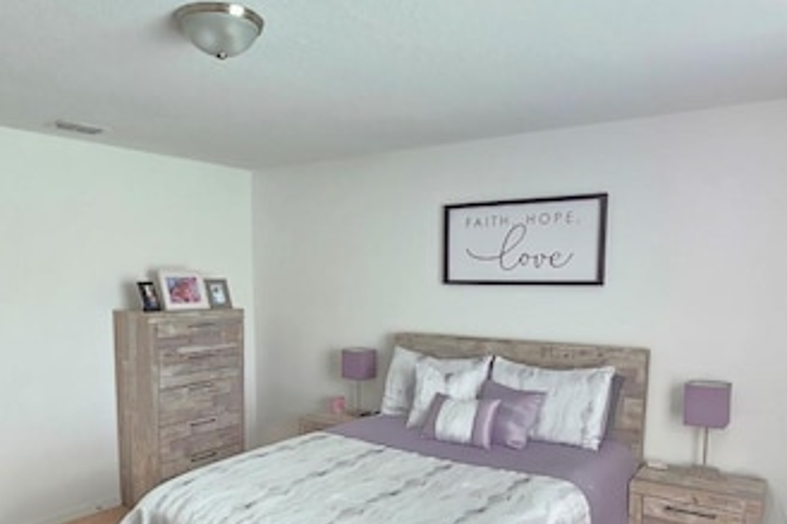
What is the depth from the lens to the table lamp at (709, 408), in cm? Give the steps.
Edges: (707, 379), (707, 430)
Actual size parallel to the image plane ≈ 24.2 cm
Size in pixels = 430 - 379 = 51 px
Focal length ≈ 600 px
Distance from the camera = focal length × actual size / size in pixels = 600 × 24.2 / 51 = 284.7 cm
